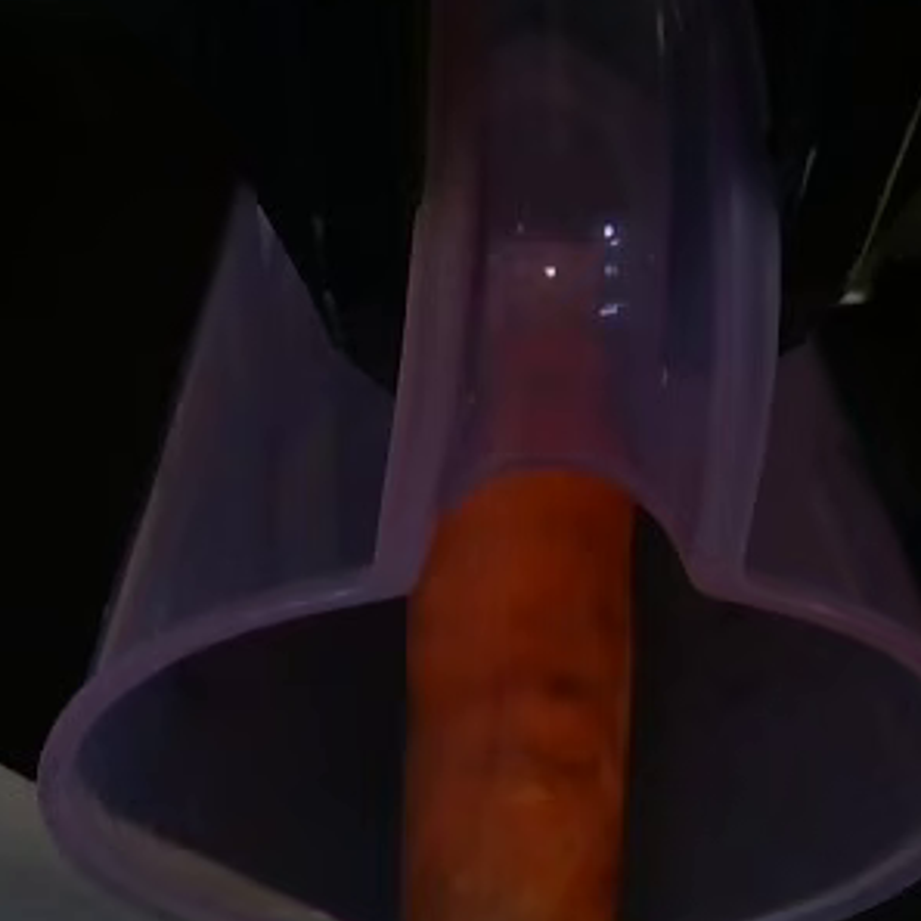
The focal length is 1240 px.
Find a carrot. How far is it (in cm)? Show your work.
Pixel: (516, 845)
Edges: (403, 857), (620, 861)
Size in the image = √((620 - 403)² + (861 - 857)²) = 217 px
True size ≈ 1.8 cm
Distance from the camera = focal length · true size / size in the image = 1240 · 1.8 / 217 = 10.3 cm
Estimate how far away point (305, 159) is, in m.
0.074
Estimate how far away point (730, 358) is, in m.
0.084
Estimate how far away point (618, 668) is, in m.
0.095
